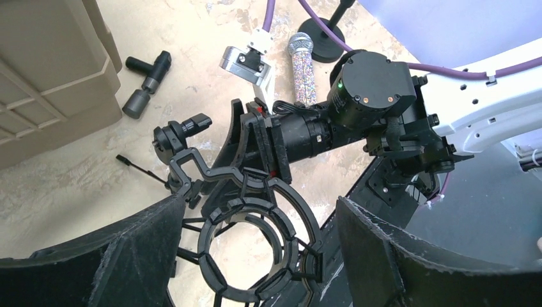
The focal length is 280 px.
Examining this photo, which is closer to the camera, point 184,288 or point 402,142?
point 402,142

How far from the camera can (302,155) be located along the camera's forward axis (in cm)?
30.3

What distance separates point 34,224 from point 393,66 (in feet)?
1.591

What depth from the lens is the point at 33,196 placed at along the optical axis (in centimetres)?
37.7

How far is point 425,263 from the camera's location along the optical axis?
65mm

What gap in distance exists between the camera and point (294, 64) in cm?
54.1

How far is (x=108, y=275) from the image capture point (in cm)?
7.7

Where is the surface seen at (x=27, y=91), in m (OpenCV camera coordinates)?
(-0.164, -0.042, 0.179)

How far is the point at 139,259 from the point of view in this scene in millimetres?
95

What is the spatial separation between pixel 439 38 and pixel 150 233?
762 millimetres

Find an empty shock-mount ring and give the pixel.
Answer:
(249, 249)

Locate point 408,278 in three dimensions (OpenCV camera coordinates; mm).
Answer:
(34, 31, 69)

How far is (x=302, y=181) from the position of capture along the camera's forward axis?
0.498m

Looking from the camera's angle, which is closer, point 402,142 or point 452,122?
point 452,122

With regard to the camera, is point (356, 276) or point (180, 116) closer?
point (356, 276)

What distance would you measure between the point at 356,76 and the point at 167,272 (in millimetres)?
208

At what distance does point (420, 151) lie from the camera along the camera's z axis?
0.307 m

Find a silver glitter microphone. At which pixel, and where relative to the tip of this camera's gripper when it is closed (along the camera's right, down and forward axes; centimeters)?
[301, 70], offset (6.0, -19.0, 38.5)

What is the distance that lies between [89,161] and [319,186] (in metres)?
0.377
